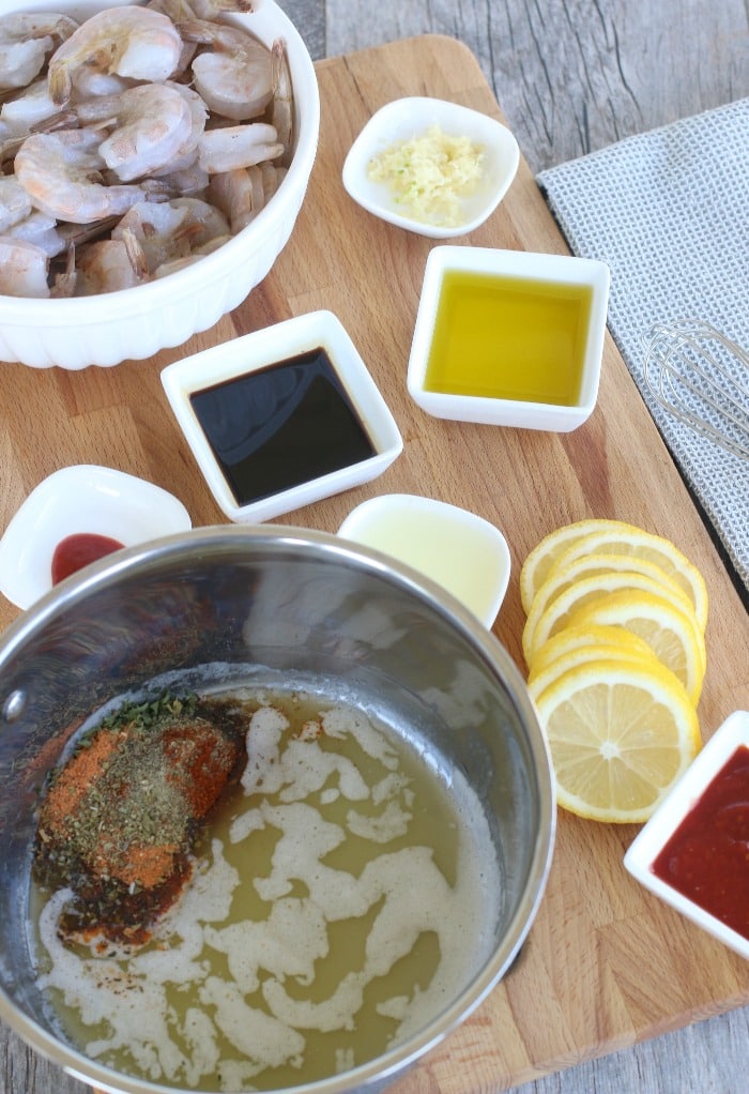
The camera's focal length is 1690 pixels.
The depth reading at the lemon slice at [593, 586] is 630 millimeters.
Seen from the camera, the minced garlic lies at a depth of 713 millimeters.
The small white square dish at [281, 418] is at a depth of 672 millimeters.
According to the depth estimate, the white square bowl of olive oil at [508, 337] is 694 millimeters from the camera.
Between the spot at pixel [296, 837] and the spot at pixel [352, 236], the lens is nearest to the spot at pixel [296, 837].
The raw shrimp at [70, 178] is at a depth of 630 millimeters.
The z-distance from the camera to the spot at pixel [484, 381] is 688 millimeters.
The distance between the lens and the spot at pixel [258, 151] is 651 millimeters.
